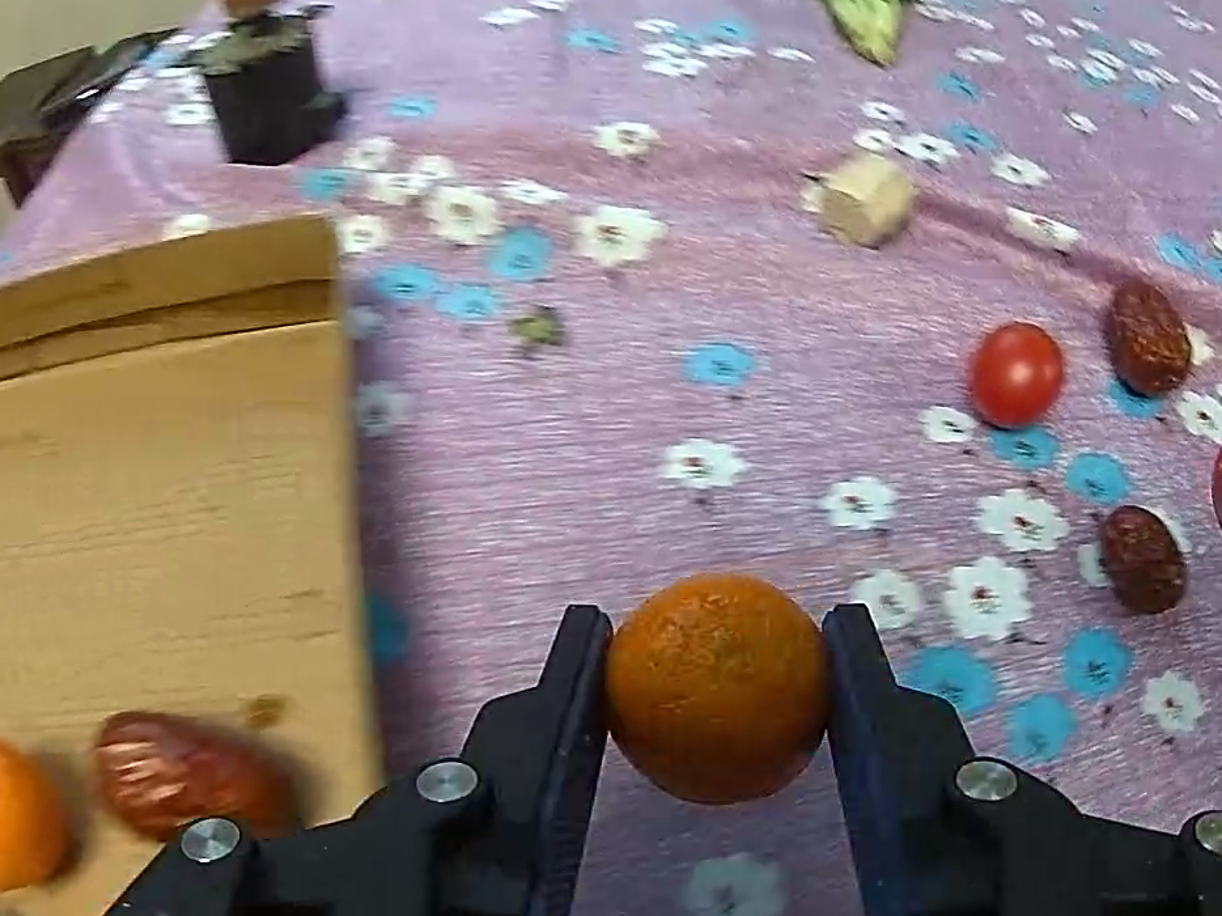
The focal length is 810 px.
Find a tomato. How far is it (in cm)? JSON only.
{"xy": [1018, 368], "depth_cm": 22.3}
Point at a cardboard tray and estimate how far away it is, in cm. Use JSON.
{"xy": [81, 486], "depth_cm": 19.0}
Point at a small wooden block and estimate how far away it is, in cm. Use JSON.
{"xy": [866, 202], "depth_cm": 26.8}
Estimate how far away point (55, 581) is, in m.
0.169
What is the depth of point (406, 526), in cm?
20.3
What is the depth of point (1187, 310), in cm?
26.4
